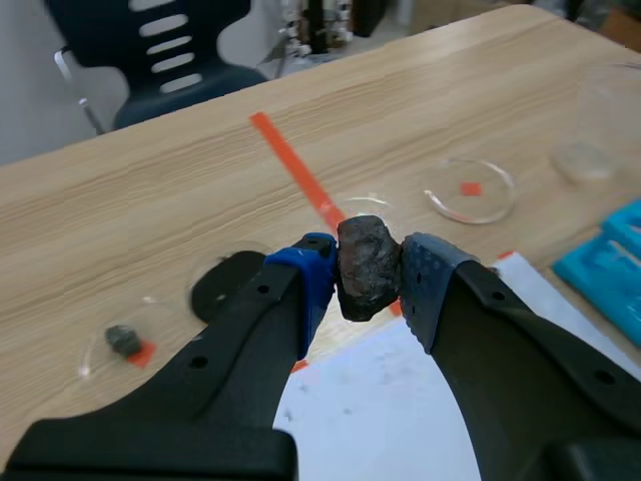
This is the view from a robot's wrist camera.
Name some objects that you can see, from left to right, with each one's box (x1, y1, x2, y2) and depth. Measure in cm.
dark blue chair: [44, 0, 266, 129], 86.4 cm
clear petri dish: [77, 298, 205, 408], 32.7 cm
orange tape strip: [127, 340, 156, 369], 31.1 cm
clear petri dish: [185, 242, 273, 323], 35.5 cm
black oval object: [189, 251, 265, 324], 35.2 cm
orange tape strip: [250, 112, 402, 316], 42.7 cm
blue plastic object: [264, 233, 338, 360], 12.6 cm
white paper: [274, 255, 641, 481], 28.4 cm
clear petri dish: [337, 192, 408, 244], 40.6 cm
clear petri dish: [425, 157, 516, 224], 41.3 cm
orange tape strip: [460, 182, 483, 196], 41.5 cm
blue plastic object: [553, 233, 641, 347], 32.6 cm

